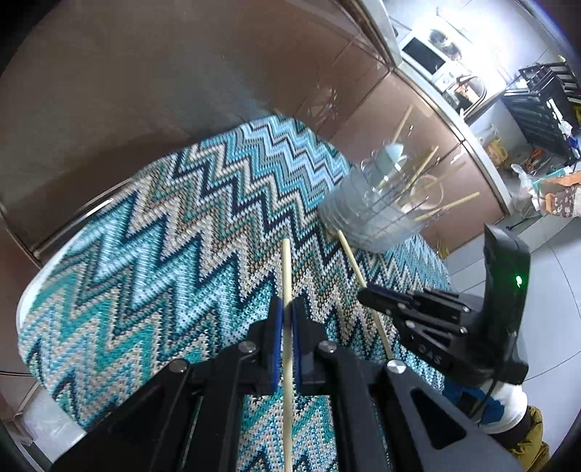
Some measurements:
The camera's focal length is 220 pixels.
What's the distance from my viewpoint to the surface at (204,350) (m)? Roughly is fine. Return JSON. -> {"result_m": 0.15}
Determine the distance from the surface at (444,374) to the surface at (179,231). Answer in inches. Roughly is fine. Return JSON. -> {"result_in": 10}
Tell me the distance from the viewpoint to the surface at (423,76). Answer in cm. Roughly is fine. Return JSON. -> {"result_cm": 90}
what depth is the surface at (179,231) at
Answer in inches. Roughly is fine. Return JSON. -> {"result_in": 7}
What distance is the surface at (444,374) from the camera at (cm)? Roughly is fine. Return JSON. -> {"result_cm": 11}
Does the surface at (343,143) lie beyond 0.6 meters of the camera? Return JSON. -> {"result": true}
